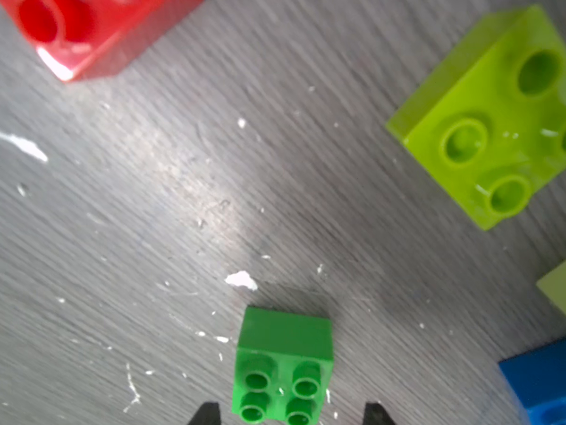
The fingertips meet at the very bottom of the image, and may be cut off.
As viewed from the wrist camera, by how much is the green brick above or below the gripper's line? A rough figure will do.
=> 1 cm up
